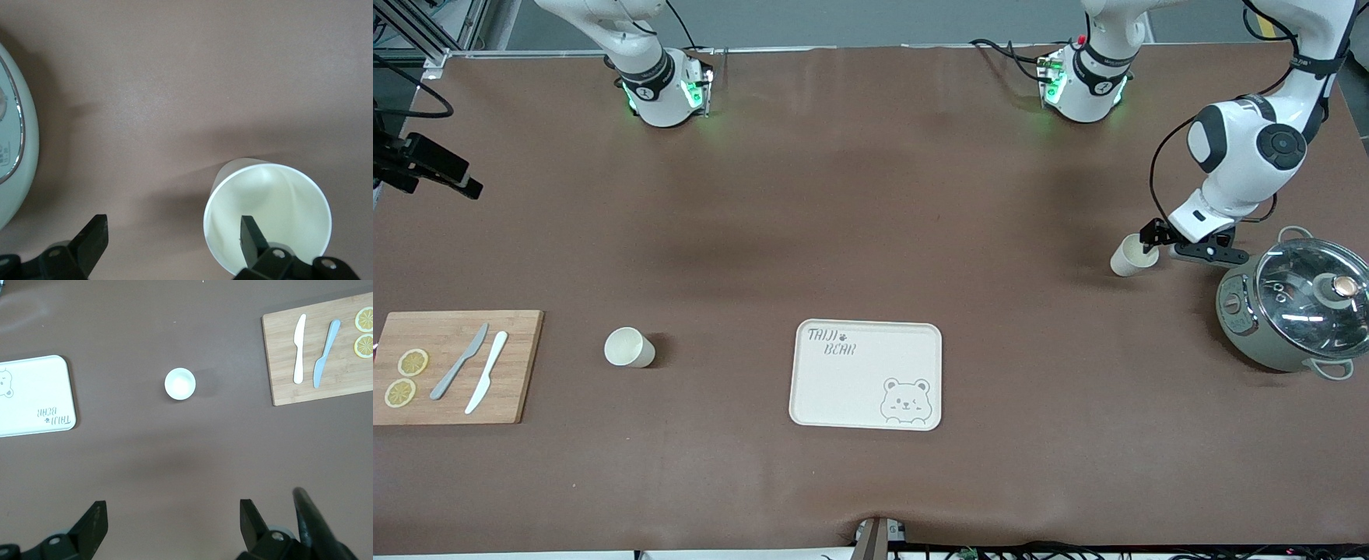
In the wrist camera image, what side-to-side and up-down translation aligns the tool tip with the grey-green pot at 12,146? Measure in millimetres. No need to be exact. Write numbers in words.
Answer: Left: one hundred twenty-two millimetres, up: fifty-nine millimetres
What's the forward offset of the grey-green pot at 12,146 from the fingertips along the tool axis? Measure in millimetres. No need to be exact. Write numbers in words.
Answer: Eight millimetres
